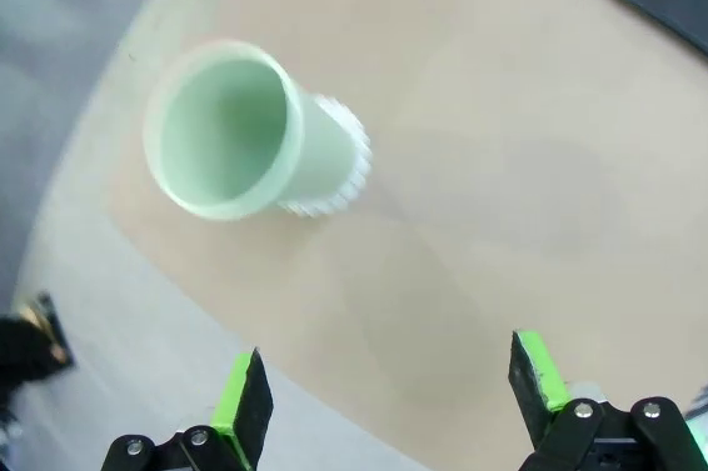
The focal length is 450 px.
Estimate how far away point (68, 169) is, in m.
1.36
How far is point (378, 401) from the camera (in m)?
0.34
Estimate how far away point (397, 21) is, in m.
0.35
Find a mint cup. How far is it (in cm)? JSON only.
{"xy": [240, 144], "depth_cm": 28.2}
